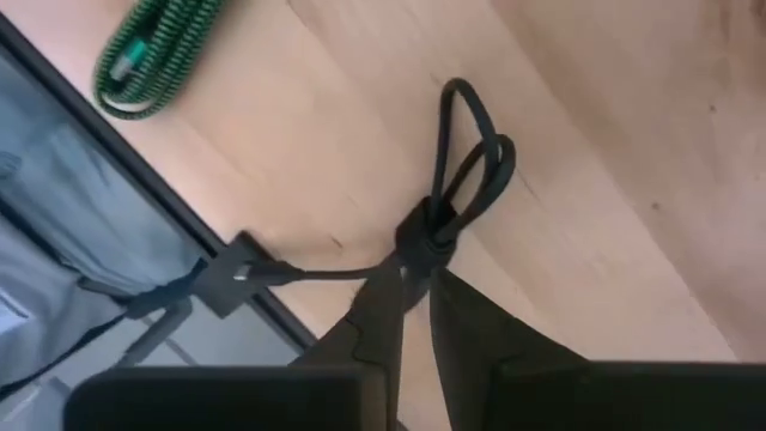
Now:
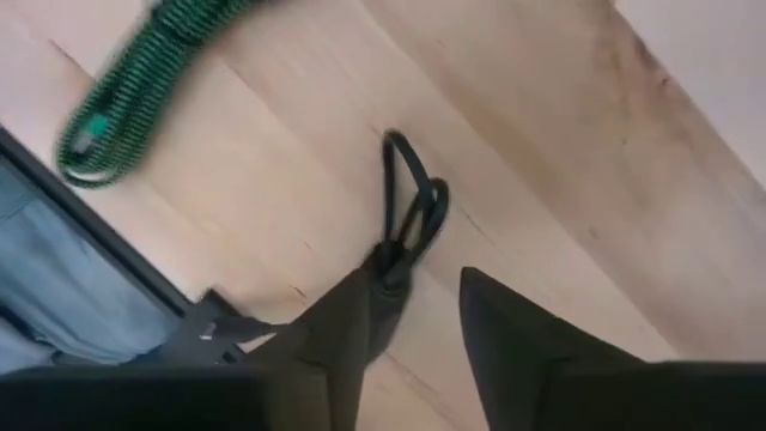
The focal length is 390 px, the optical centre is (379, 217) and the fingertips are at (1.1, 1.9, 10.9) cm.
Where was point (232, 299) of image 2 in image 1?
[266, 243]
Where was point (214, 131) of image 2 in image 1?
[260, 67]
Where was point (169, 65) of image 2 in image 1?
out of view
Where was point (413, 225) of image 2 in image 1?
[465, 184]
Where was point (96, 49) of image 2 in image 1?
out of view
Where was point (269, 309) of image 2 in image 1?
[304, 255]
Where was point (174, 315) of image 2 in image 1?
[206, 254]
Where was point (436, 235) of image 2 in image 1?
[493, 202]
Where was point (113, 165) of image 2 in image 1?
[152, 97]
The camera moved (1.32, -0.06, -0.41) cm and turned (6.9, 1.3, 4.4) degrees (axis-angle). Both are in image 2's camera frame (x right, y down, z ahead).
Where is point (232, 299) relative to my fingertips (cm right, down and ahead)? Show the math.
In image 1: (266, 243)
Lens distortion: small
Without the rotation = (266, 243) rotated by (-6.9, -1.3, -4.4) degrees = (259, 300)
Disparity in x = 259 − 232 = 27 px
Pixels from centre = 259 − 379 = -120 px
Depth = (focal length × move right − pixels from centre × move ahead) / disparity = (390 × 1.32 − (-120) × (-0.41)) / 27 = (514.8 − 49.2) / 27 = 465.6 / 27 = 17.2 cm
Right of the camera = (x − centre x) × depth / focal length = (232 − 379) × 17.2 / 390 = -6.5 cm
Down from the camera = (y − centre y) × depth / focal length = (299 − 217) × 17.2 / 390 = 3.6 cm
Offset = (right, down, depth) − fingertips = (-6.5, 3.6, 17.2) − (1.1, 1.9, 10.9) = (-7.6, 1.7, 6.3) cm
Is that point where the fingertips would close? no
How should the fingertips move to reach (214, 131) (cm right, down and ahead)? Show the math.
In image 1: (260, 67)
Lens distortion: small
Without the rotation = (260, 67) rotated by (-6.9, -1.3, -4.4) degrees = (246, 127)
Disparity in x = 246 − 214 = 32 px
Pixels from centre = 246 − 379 = -133 px
Depth = (focal length × move right − pixels from centre × move ahead) / disparity = (390 × 1.32 − (-133) × (-0.41)) / 32 = (514.8 − 54.53) / 32 = 460.27 / 32 = 14.4 cm
Right of the camera = (x − centre x) × depth / focal length = (214 − 379) × 14.4 / 390 = -6.1 cm
Down from the camera = (y − centre y) × depth / focal length = (131 − 217) × 14.4 / 390 = -3.2 cm
Offset = (right, down, depth) − fingertips = (-6.1, -3.2, 14.4) − (1.1, 1.9, 10.9) = (-7.2, -5.1, 3.5) cm
Is that point where the fingertips would close? no
